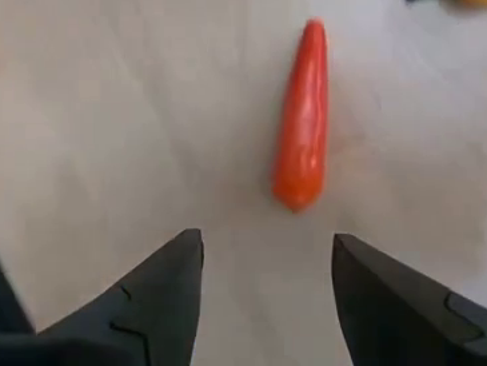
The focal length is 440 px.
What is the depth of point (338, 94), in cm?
13.1
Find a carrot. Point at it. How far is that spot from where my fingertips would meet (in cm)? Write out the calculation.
Where the fingertips would meet: at (272, 249), depth ≈ 10.9 cm
Carrot: at (300, 158), depth ≈ 12.4 cm
Forward = object depth - fingertip depth = 12.4 - 10.9 = 1.5 cm
Right of the fingertips ≈ 1.0 cm
Down from the fingertips ≈ -2.3 cm
Distance = √(forward² + right² + down²) = √(1.5² + 1.0² + (-2.3)²) = 2.9 cm
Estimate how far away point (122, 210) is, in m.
0.15
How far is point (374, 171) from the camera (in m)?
0.13
